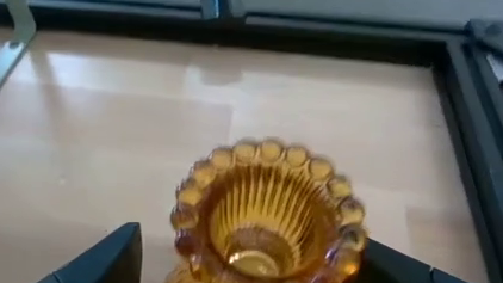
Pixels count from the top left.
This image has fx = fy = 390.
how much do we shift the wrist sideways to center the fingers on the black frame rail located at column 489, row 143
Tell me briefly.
Looks like 126 mm right.
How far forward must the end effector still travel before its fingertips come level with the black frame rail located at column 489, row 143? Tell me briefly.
Estimated 81 mm.
